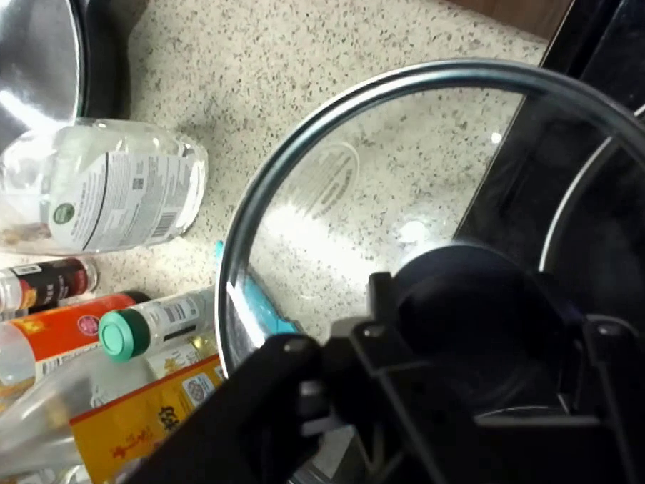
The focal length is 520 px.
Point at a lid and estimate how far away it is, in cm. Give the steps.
Position in the image: (125, 334)
Endpoints: (114, 311), (134, 356)
Size in pixels = sqrt((134 - 114)**2 + (356 - 311)**2) = 49 px
Actual size ~ 3.9 cm
Distance from the camera = focal length * actual size / size in pixels = 520 * 3.9 / 49 = 41.4 cm
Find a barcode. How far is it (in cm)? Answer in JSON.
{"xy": [166, 220], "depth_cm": 47.5}
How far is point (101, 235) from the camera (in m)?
0.427
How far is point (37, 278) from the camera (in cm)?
53.4
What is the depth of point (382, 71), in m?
0.394
